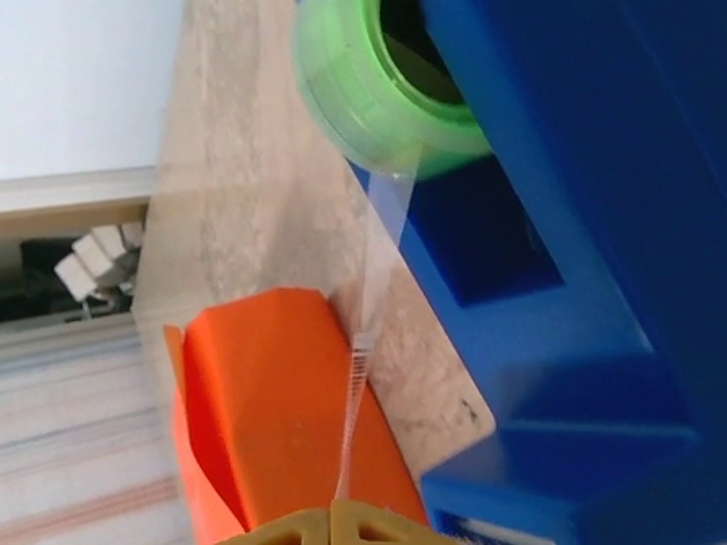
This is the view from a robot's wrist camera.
[request] Okay, the green roll at (382,65) versus the box at (276,406): which one's closer to the camera?
[reply] Going with the green roll.
[request] Distance from camera: which is greater, the spot at (262,4) or the spot at (622,85)?
[reply] That's the spot at (262,4).
[request] How far does the camera sit from the blue tape dispenser at (625,244)?
[reply] Maybe 9.5 centimeters.
[request] Distance from camera: which is greater, the spot at (75,401) or the spot at (649,394)?
[reply] The more distant is the spot at (75,401).
[request] Can you tell how far the spot at (656,448) is from the camera?
[reply] Roughly 9.9 centimeters from the viewpoint.
[request] Tell which is farther away: the spot at (13,519) or the spot at (51,141).
[reply] It would be the spot at (13,519).
[request] Estimate, in the real 3D scene, the distance from the green roll at (382,65) to the box at (276,406).
[reply] Close to 18.5 centimeters.
